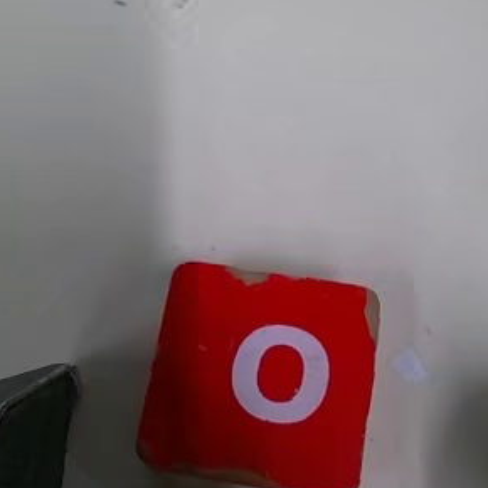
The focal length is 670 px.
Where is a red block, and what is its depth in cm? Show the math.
Position in the image: (263, 362)
Opposite edges: (155, 358), (369, 398)
Size in pixels = sqrt((369 - 155)^2 + (398 - 358)^2) = 218 px
True size ≈ 3.1 cm
Distance from the camera = focal length * true size / size in pixels = 670 * 3.1 / 218 = 9.5 cm
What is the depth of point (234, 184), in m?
0.113
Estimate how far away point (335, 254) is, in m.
0.110
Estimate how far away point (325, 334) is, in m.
0.097
